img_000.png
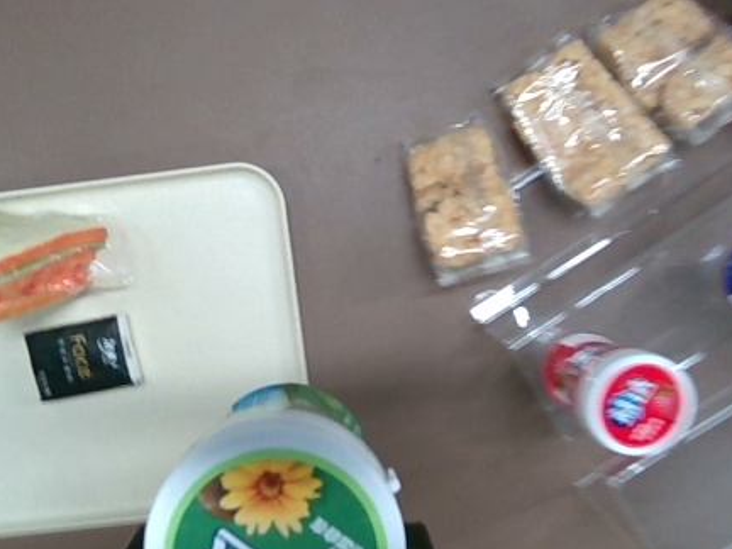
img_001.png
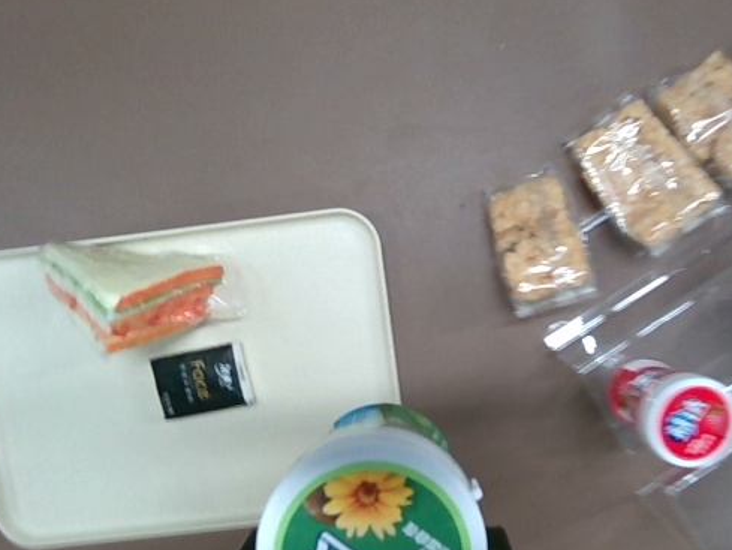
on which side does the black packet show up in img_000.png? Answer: Left.
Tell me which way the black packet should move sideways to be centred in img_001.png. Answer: Right.
